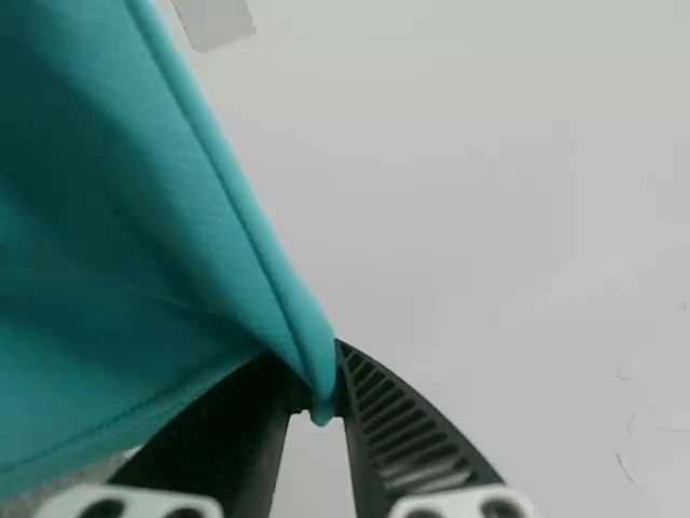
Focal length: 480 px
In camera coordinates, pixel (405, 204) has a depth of 22.2in.
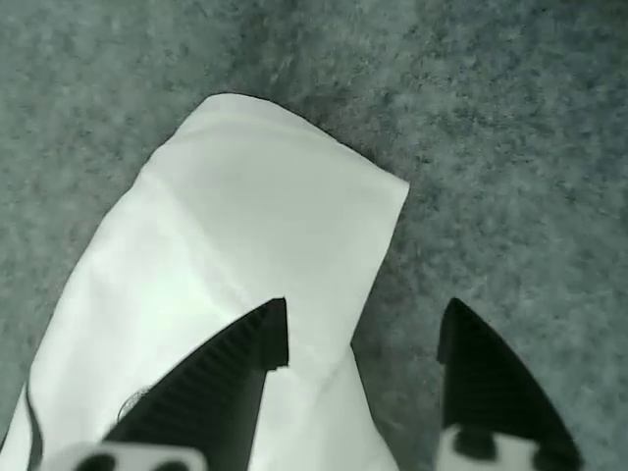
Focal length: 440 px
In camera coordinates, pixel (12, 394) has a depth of 9.5in.
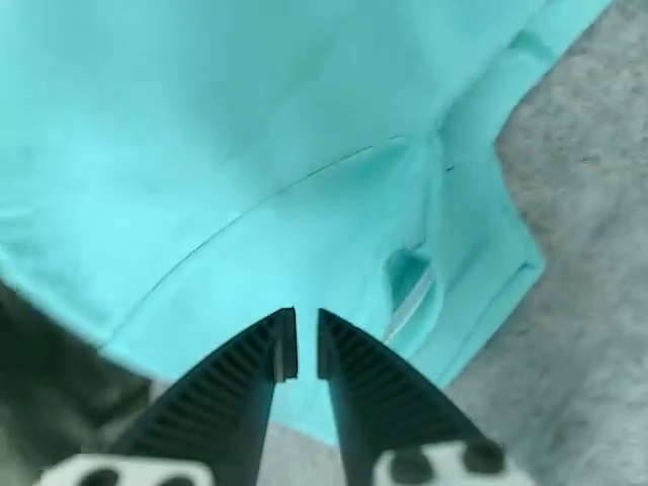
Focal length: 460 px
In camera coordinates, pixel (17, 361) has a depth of 7.0in.
